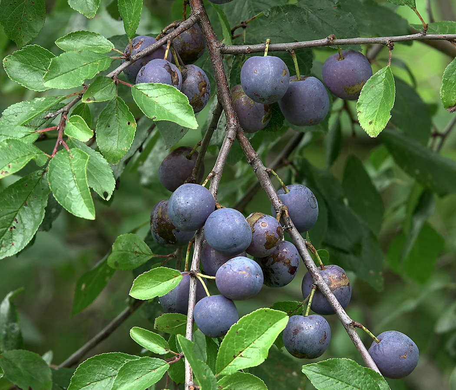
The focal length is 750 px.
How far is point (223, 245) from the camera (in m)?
0.292
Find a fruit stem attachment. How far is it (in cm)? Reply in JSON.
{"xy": [310, 300], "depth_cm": 30.3}
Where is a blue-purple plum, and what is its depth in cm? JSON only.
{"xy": [346, 73], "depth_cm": 34.2}
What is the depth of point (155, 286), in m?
0.296
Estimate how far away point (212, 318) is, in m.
0.289
